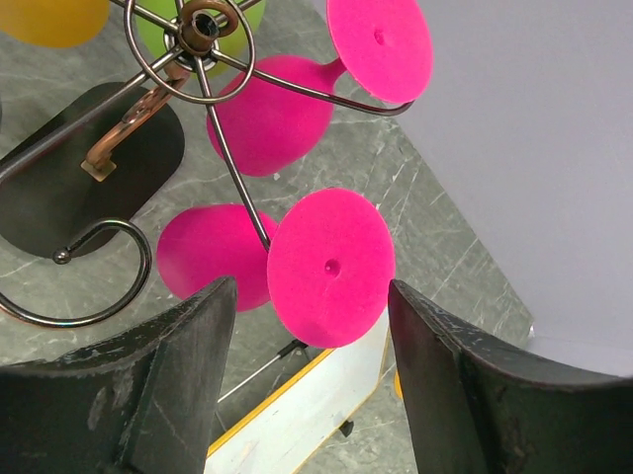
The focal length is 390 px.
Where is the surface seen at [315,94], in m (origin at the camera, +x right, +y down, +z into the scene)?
(0.000, -0.074, 0.197)

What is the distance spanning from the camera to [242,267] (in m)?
0.235

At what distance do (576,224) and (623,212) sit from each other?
77mm

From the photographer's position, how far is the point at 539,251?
0.792 m

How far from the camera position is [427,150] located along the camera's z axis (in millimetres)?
742

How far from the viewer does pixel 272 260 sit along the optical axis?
0.160 m

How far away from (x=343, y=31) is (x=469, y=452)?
0.601ft

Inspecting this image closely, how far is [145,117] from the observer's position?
272 mm

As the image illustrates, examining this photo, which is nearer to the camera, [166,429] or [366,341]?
[166,429]

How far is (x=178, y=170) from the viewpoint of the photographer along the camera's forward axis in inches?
18.75

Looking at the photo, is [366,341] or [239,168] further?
[366,341]

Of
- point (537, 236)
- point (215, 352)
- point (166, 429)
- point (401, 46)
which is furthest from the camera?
point (537, 236)

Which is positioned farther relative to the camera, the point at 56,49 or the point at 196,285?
the point at 56,49

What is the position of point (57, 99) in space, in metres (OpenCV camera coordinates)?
(-0.271, -0.148, 0.403)

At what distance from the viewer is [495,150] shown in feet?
2.160

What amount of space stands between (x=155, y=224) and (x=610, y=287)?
0.839m

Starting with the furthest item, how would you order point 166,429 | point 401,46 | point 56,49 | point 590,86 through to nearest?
point 590,86 → point 56,49 → point 401,46 → point 166,429

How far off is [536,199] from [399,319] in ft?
2.244

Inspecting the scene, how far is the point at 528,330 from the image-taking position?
0.982 m

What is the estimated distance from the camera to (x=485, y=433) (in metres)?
0.067

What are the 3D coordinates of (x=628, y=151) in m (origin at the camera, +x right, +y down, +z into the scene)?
(0.439, -0.124, 0.537)

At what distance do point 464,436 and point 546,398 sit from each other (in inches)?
1.22

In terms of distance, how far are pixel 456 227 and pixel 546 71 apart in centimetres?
36.4
